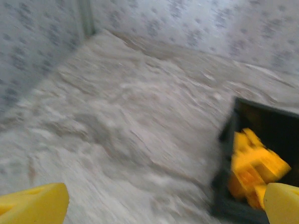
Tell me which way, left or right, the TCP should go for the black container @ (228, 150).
right
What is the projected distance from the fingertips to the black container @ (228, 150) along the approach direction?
15.4 centimeters
